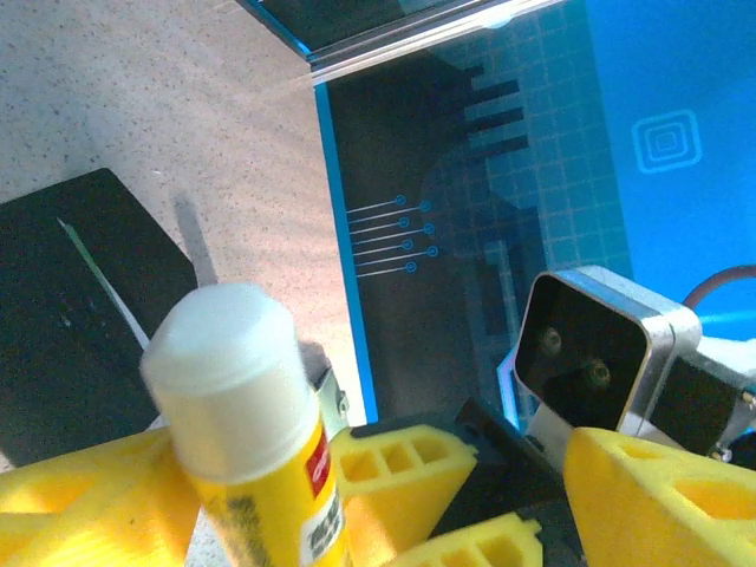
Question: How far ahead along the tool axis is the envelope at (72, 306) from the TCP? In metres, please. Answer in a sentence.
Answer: Along where the gripper points, the separation between its tips and the envelope at (72, 306) is 0.188m.

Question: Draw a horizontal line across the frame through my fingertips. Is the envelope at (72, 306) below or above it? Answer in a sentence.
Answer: In the frame, the envelope at (72, 306) is above the fingertips.

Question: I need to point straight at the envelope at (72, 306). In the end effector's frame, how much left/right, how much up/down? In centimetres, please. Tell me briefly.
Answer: Move 20.5cm to the left and 7.7cm down.

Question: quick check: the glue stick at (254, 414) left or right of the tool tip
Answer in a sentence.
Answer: To grasp the glue stick at (254, 414), the jaws have to slide left.

